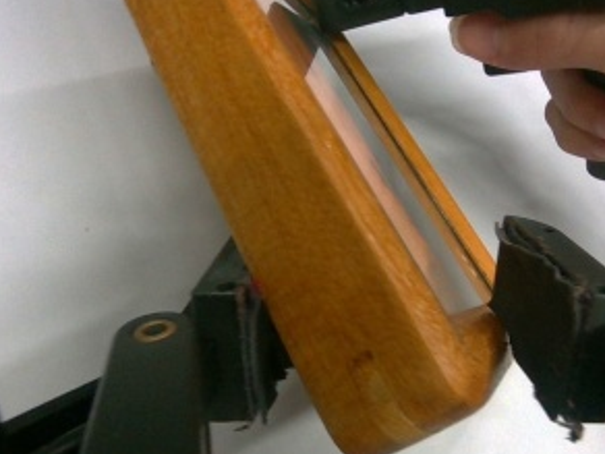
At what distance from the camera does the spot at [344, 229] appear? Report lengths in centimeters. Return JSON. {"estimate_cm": 7.1}
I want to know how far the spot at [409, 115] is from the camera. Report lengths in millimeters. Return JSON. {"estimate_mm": 227}
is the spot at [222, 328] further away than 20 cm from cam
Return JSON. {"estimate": false}
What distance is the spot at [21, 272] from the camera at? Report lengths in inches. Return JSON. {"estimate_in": 5.2}
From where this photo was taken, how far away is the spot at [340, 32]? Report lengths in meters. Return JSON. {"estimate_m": 0.184}
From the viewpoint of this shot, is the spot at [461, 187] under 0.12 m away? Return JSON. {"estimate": false}
